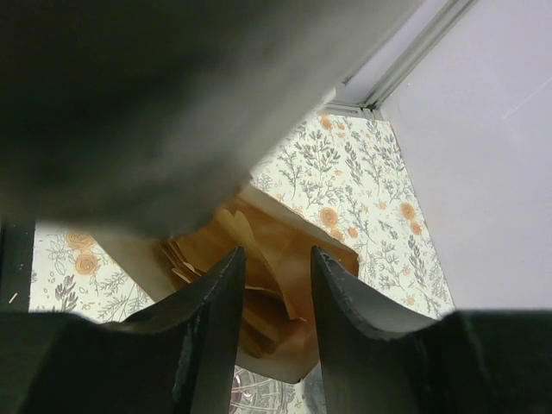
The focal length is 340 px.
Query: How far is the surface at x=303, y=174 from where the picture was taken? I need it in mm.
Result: 653 mm
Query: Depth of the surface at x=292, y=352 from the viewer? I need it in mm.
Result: 149 mm
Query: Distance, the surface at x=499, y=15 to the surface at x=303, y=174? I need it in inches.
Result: 16.9 in
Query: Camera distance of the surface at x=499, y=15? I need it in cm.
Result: 56.8 cm
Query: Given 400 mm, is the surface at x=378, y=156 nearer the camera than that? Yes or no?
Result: No
